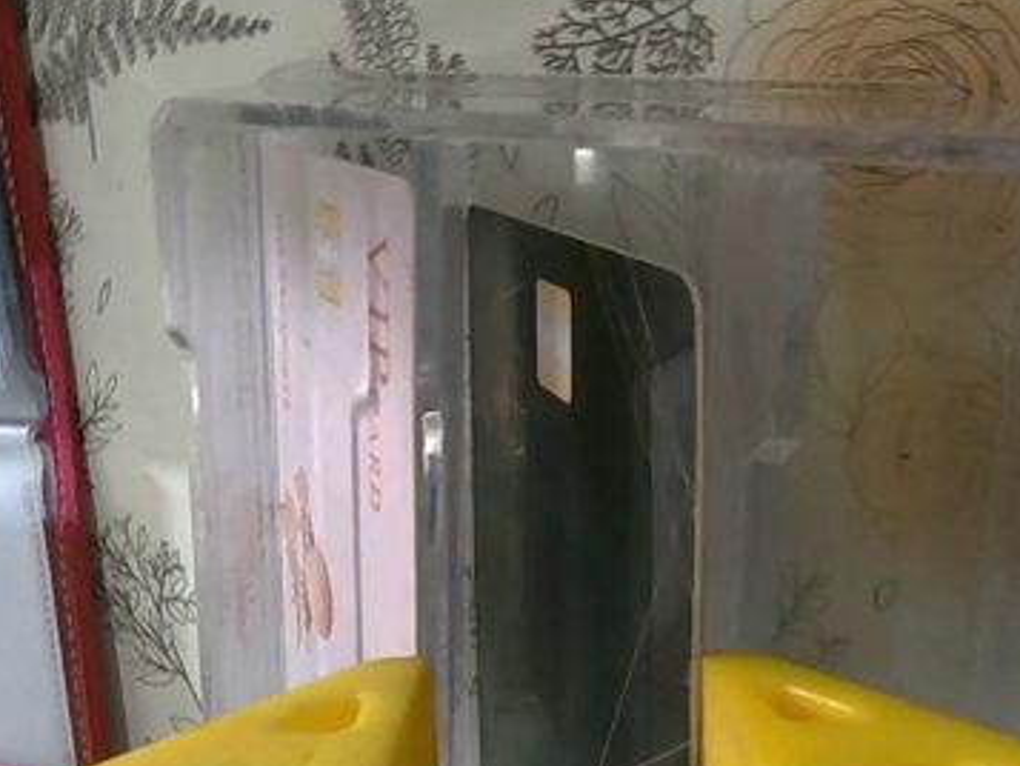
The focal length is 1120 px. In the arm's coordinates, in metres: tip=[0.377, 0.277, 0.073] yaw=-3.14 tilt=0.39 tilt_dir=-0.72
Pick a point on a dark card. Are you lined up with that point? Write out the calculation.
Dark card: pixel (581, 541)
Where the gripper would land: (603, 634)
Offset right in the image ≈ -0.003 m
Offset up in the image ≈ 0.008 m
Image right, in the arm's axes = (cos(yaw), sin(yaw)) = (cos(-3.14), sin(-3.14)) = (-1.000, -0.002)
Image up, in the arm's axes = (-sin(yaw), cos(yaw)) = (0.002, -1.000)
Move = offset right × image right + offset up × image up = -0.003 × (-1.000, -0.002) + 0.008 × (0.002, -1.000) = (0.003, -0.008) m
New position = tip + move = (0.377, 0.277) + (0.003, -0.008) = (0.380, 0.269) m
Distance to move = √(0.003² + (-0.008)²) = 0.009 m
Lined up (within 0.02 m)? 0.009 < 0.02, so yes
